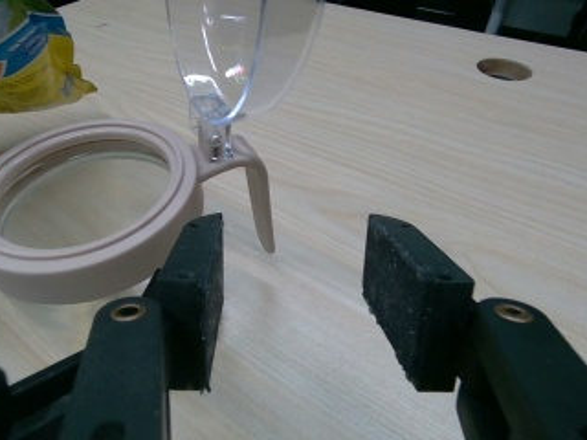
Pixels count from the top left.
depth from camera for the spot at pixel (448,52)
(a) 212 mm
(b) 104 mm
(c) 434 mm
(d) 51 mm
c
depth from camera for the spot at pixel (393,46)
(a) 259 mm
(b) 152 mm
(c) 750 mm
(d) 441 mm
d
depth from camera for the spot at pixel (408,318)
(a) 81 mm
(b) 152 mm
(c) 43 mm
a
depth from camera for the spot at pixel (406,286)
(a) 120 mm
(b) 82 mm
b
depth from camera for the spot at pixel (239,55)
(a) 147 mm
(b) 88 mm
(c) 31 mm
(d) 52 mm
a
depth from camera for the spot at pixel (419,96)
(a) 160 mm
(b) 366 mm
(c) 242 mm
(d) 105 mm
b
Distance between the spot at pixel (448,52) and the spot at pixel (239,55) please
(a) 169 mm
(b) 359 mm
b
